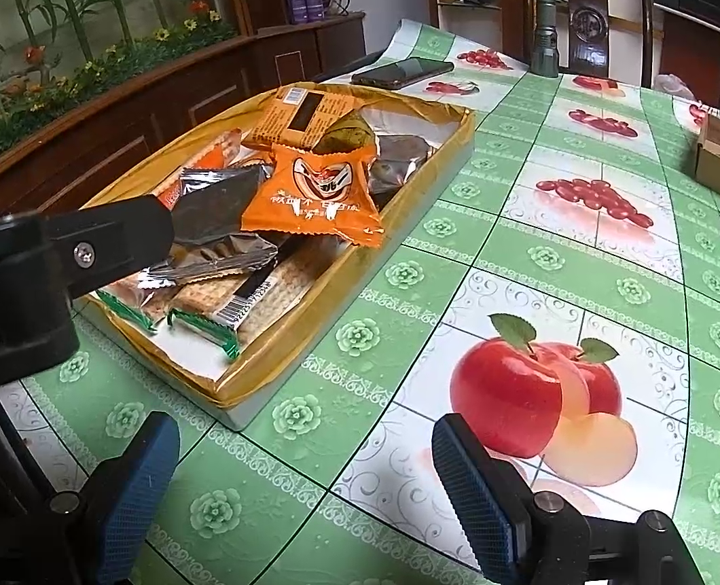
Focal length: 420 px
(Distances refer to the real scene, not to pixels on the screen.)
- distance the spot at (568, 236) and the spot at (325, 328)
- 6.6 inches
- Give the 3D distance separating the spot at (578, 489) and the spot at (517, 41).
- 62.6 inches
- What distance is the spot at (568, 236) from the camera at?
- 9.6 inches
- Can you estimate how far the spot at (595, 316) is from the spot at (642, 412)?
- 2.3 inches
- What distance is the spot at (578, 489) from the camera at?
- 5.2 inches
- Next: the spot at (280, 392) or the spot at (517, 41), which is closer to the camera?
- the spot at (280, 392)
